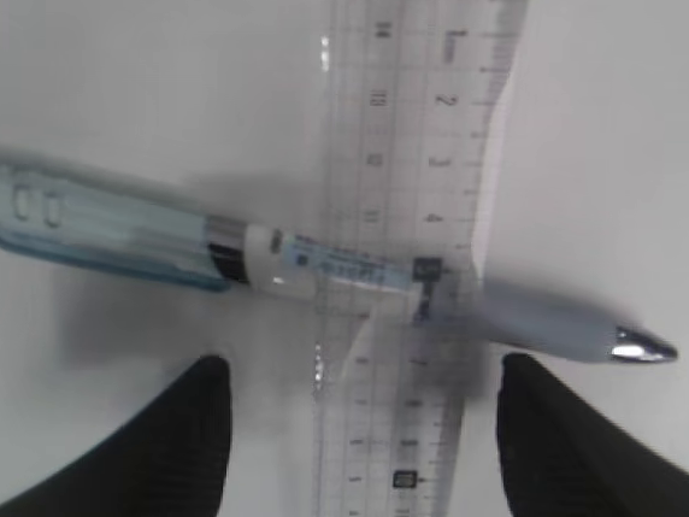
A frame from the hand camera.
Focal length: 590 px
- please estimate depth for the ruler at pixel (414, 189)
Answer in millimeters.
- Around 104 millimeters.
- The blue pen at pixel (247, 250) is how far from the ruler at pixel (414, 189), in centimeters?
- ~3.2 centimeters
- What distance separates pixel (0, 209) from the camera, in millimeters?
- 101 millimeters from the camera.
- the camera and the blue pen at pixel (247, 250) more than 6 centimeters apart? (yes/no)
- Yes
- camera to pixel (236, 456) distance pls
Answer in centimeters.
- It's roughly 12.9 centimeters from the lens.
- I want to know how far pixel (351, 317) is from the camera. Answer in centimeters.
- I'd say 11.3 centimeters.
